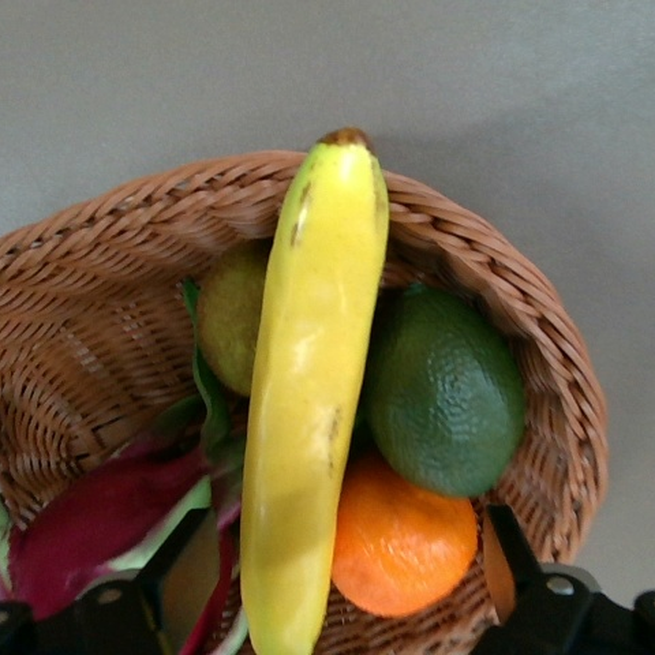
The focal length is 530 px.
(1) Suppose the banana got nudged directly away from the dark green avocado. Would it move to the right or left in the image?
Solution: Left.
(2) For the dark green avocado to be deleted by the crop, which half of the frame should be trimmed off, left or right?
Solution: Right.
